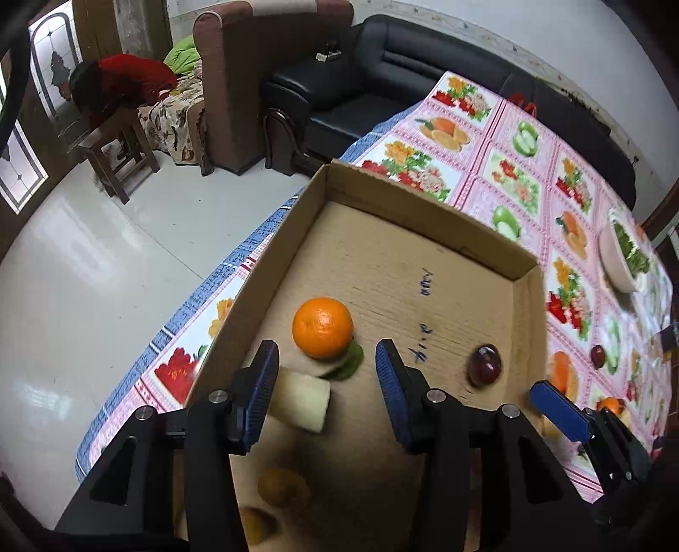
### Quick check: how far is the cardboard box located at (420, 229) from the orange located at (323, 328)? (in inches) A rough figure will do. Answer in JSON.
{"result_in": 5}

### Quick check: how far is point (140, 266) from point (203, 263)? (in inches) A rough figure will do. Answer in JSON.
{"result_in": 14}

### Quick check: how far is point (335, 391) from point (202, 218)? (in inches) A rough figure will do. Answer in JSON.
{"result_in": 50}

### Quick check: how far is point (411, 495) from point (323, 82)? (in inches) A rough figure will do. Answer in JSON.
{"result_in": 51}

